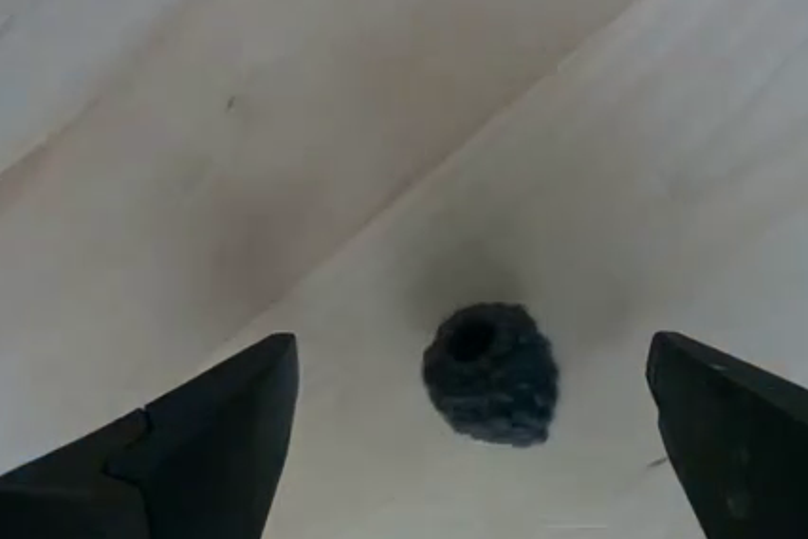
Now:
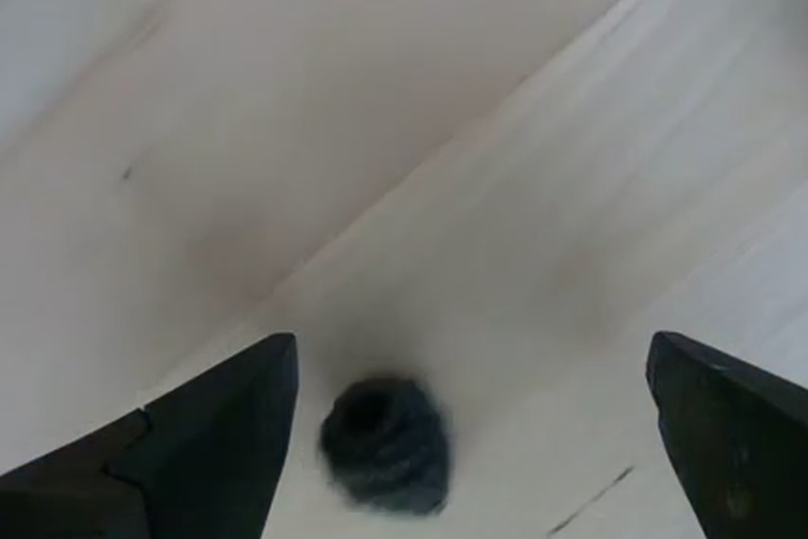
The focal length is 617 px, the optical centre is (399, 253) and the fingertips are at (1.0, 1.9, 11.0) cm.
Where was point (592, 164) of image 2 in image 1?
[689, 105]
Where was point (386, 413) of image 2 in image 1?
[493, 339]
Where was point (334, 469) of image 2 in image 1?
[437, 396]
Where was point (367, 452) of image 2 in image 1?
[472, 378]
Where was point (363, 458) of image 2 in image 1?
[468, 384]
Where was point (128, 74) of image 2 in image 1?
[225, 7]
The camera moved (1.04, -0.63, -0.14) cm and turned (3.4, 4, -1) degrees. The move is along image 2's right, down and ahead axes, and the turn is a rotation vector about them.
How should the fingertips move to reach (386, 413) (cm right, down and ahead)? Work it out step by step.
Same point in image 1: (493, 339)
Lens distortion: small
Without the rotation = (493, 339) rotated by (-3.4, -4, 1) degrees = (448, 377)
Parallax in x = 448 - 386 = 62 px
Pixels from centre = 448 - 399 = 49 px
Depth = (focal length * move right - pixels from centre * move ahead) / parallax = (617 * 1.04 - 49 * (-0.14)) / 62 = (641.68 - (-6.86)) / 62 = 648.54 / 62 = 10.5 cm
Right of the camera = (x - centre x) * depth / focal length = (386 - 399) * 10.5 / 617 = -0.2 cm
Down from the camera = (y - centre y) * depth / focal length = (413 - 253) * 10.5 / 617 = 2.7 cm
From the fingertips = (right, down, depth) - fingertips = (-0.2, 2.7, 10.5) - (1.0, 1.9, 11.0) = (-1.2, 0.8, -0.5) cm
Is that point where the fingertips would close? yes
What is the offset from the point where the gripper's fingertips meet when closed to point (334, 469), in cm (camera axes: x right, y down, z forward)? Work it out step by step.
Same point in image 1: (437, 396)
Lens distortion: small
Without the rotation = (437, 396) rotated by (-3.4, -4, 1) degrees = (391, 435)
Parallax in x = 391 - 334 = 57 px
Pixels from centre = 391 - 399 = -8 px
Depth = (focal length * move right - pixels from centre * move ahead) / parallax = (617 * 1.04 - (-8) * (-0.14)) / 57 = (641.68 - 1.12) / 57 = 640.56 / 57 = 11.2 cm
Right of the camera = (x - centre x) * depth / focal length = (334 - 399) * 11.2 / 617 = -1.2 cm
Down from the camera = (y - centre y) * depth / focal length = (469 - 253) * 11.2 / 617 = 3.9 cm
From the fingertips = (right, down, depth) - fingertips = (-1.2, 3.9, 11.2) - (1.0, 1.9, 11.0) = (-2.2, 2.0, 0.2) cm
Is that point where the fingertips would close? no
